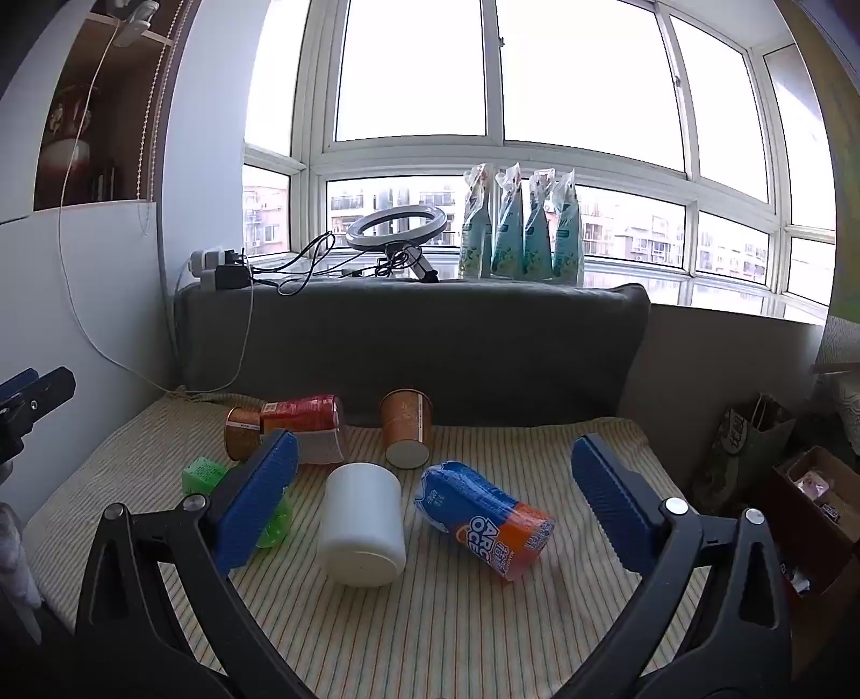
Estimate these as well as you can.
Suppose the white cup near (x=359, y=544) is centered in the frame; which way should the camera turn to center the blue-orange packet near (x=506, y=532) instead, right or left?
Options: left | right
right
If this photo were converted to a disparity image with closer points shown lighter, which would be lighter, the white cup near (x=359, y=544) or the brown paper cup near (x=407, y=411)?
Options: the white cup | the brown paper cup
the white cup
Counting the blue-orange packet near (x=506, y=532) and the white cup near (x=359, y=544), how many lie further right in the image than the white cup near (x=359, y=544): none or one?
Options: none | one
one
